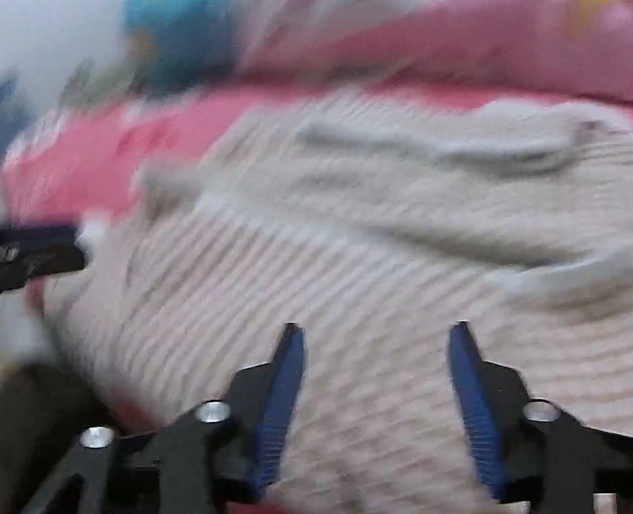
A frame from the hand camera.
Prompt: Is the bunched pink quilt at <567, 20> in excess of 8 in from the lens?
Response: Yes

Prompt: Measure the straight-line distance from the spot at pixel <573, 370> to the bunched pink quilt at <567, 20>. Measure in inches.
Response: Approximately 16.8 in.

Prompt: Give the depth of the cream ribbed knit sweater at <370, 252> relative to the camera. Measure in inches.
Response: Its depth is about 9.7 in.

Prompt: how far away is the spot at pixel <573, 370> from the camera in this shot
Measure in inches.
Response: It's roughly 6.2 in from the lens.

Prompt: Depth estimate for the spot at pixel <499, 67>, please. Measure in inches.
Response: 16.9 in, roughly.

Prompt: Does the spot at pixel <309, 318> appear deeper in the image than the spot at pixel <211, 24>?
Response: No

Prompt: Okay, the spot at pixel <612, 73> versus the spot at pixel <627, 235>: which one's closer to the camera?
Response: The spot at pixel <627, 235> is nearer.

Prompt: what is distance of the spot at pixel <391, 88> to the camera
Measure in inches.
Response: About 20.6 in from the camera.

